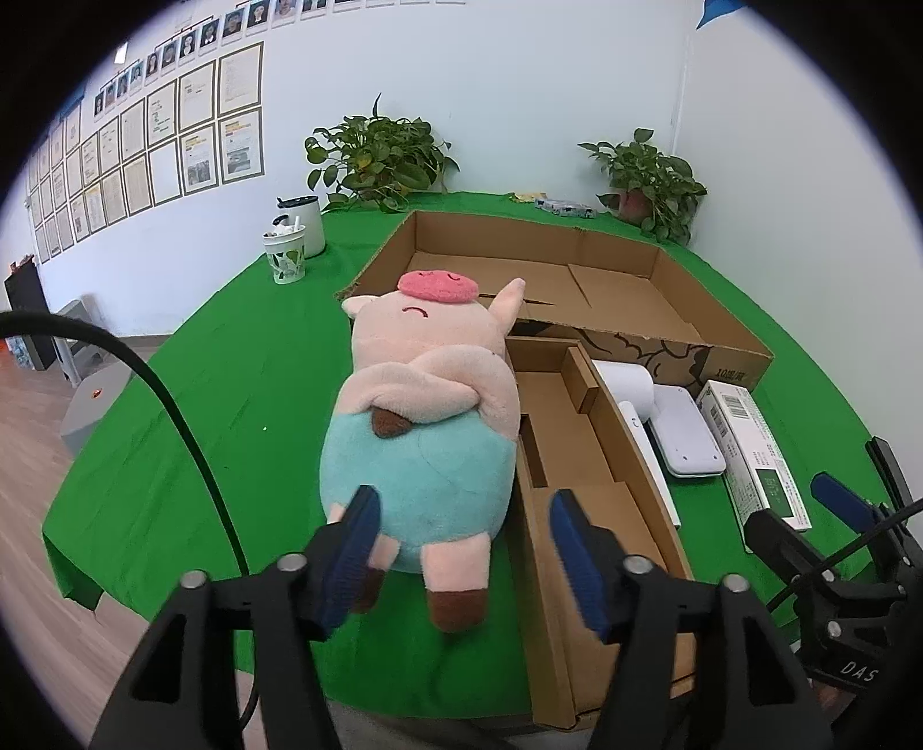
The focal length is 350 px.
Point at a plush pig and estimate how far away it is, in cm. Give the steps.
Location: (424, 415)
Endpoints: (324, 438), (516, 459)
Size in pixels = √((516 − 324)² + (459 − 438)²) = 193 px
Actual size ≈ 8.3 cm
Depth = focal length × actual size ÷ size in pixels = 350 × 8.3 ÷ 193 = 15.1 cm
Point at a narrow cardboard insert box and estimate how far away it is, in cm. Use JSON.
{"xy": [582, 461], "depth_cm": 20.9}
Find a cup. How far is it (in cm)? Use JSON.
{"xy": [288, 254], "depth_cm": 41.7}
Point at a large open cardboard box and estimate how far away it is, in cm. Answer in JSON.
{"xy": [576, 288], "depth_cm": 46.1}
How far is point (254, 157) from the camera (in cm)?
90.9
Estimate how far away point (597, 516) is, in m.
0.167
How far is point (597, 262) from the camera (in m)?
0.515
